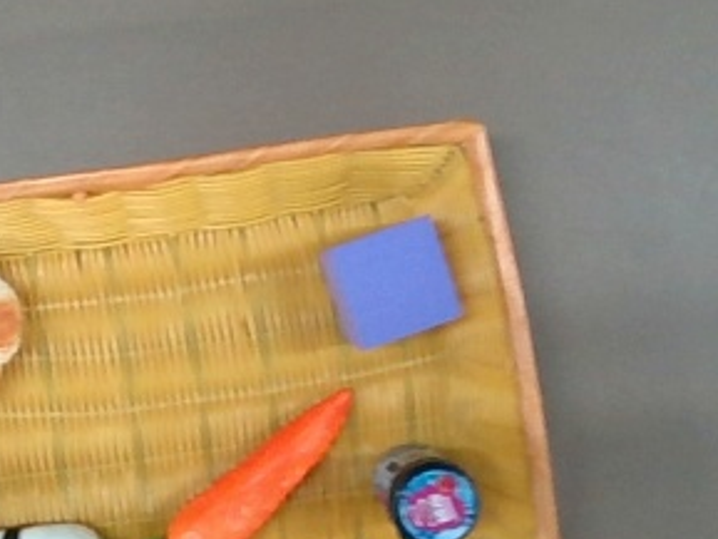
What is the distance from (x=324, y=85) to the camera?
2.005ft

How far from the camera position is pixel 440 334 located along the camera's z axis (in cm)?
60.3

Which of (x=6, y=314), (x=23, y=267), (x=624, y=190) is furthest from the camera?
(x=624, y=190)

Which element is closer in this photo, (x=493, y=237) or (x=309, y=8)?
(x=493, y=237)

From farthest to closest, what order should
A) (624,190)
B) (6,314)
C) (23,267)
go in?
(624,190)
(23,267)
(6,314)

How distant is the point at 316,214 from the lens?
0.601m

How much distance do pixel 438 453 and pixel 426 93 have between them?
0.226 m

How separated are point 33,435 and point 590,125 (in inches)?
15.79

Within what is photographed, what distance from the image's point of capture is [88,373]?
58.3 cm

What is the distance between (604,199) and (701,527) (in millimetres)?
219

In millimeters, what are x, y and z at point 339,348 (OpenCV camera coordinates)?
(-14, 50, 604)

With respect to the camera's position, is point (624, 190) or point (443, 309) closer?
point (443, 309)

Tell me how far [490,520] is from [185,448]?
0.630ft

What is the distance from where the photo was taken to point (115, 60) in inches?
23.40

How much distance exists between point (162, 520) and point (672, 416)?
330 mm

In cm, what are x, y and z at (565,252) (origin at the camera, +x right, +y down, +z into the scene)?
(12.9, -1.1, 62.8)

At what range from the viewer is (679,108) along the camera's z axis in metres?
0.640

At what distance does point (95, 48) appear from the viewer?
593 mm

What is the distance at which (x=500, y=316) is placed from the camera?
563 mm

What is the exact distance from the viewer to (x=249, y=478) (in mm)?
567

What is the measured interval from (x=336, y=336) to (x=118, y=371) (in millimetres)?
138

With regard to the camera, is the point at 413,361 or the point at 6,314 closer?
the point at 6,314

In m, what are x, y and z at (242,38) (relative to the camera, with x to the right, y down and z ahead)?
(-0.074, -0.145, 0.605)
